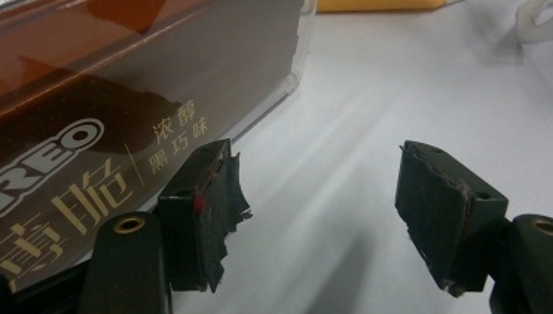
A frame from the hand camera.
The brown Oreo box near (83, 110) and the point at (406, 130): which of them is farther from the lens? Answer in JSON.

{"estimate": "point at (406, 130)"}

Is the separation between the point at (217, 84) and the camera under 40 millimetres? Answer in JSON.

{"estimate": false}

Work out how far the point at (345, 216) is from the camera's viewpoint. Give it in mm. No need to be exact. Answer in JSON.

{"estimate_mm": 122}

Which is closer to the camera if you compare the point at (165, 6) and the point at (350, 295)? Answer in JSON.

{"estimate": "point at (165, 6)"}

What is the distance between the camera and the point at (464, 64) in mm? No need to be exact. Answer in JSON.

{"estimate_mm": 183}

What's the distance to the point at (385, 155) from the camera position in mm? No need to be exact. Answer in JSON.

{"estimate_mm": 140}

